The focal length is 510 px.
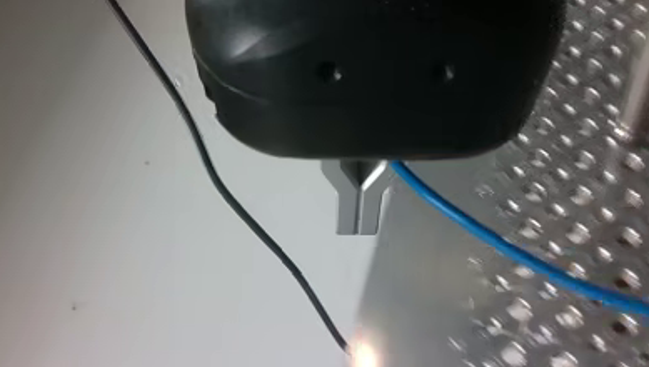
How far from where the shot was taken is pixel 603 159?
0.809 ft

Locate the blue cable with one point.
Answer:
[503,247]

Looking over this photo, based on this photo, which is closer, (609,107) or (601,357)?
(601,357)

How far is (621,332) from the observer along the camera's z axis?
0.677 feet

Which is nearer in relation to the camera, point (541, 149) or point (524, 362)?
point (524, 362)

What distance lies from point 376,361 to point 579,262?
0.10 metres

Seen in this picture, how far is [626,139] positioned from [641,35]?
0.07 m

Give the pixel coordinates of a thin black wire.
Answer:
(237,206)

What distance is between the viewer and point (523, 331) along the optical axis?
0.22 m

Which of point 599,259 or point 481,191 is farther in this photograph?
point 481,191

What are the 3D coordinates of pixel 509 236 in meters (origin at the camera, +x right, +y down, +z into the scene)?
(0.088, 0.025, 0.241)

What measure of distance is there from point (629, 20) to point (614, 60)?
29 mm

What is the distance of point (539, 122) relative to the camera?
10.53 inches

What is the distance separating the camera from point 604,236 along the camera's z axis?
0.23m

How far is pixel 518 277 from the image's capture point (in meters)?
0.23

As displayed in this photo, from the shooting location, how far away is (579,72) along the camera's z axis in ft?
0.90

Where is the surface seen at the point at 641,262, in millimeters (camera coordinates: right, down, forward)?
(135, 34, 218)

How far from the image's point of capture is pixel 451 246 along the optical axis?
24.8 centimetres

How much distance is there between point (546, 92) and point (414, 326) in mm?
144
